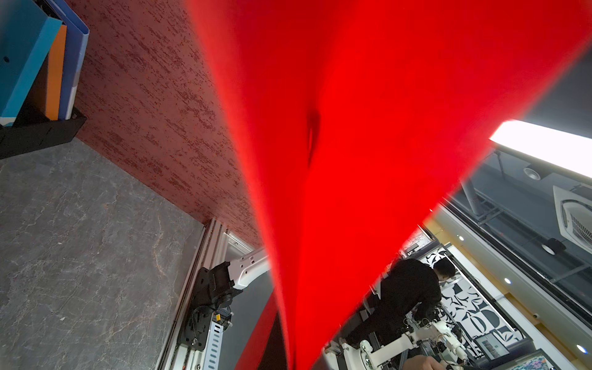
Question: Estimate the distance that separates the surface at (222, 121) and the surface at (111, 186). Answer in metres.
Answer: About 0.349 metres.

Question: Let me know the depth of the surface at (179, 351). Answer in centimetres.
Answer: About 6.3 centimetres.

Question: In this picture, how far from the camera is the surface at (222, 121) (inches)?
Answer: About 26.0 inches.

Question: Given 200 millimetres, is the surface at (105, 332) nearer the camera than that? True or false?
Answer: False.

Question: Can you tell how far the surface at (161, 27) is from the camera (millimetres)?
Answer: About 533 millimetres.

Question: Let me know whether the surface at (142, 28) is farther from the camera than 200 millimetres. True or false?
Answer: True.

